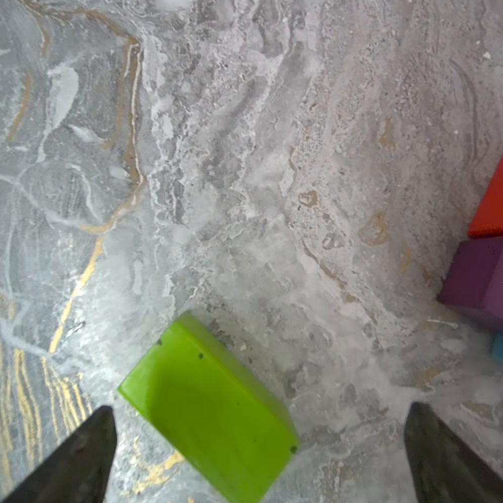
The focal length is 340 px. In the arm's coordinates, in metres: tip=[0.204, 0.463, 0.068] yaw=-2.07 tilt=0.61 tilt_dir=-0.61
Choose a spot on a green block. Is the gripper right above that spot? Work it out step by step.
Green block: pixel (203, 401)
Where the gripper would land: (260, 398)
Error right in the picture: about -0.019 m
Error up in the picture: about 0.000 m
Picture right, in the arm's axes = (cos(yaw), sin(yaw)) = (cos(-2.07), sin(-2.07)) = (-0.479, -0.878)
Picture up, in the arm's axes = (-sin(yaw), cos(yaw)) = (0.878, -0.479)
Move = error right * picture right + error up * picture up = -0.019 * (-0.479, -0.878) + 0.000 * (0.878, -0.479) = (0.009, 0.017) m
Goal = tip + move = (0.204, 0.463) + (0.009, 0.017) = (0.213, 0.480) m
Length of the move = sqrt(0.009^2 + 0.017^2) = 0.019 m
Lined up (within 0.02 m)? 0.019 < 0.02, so yes
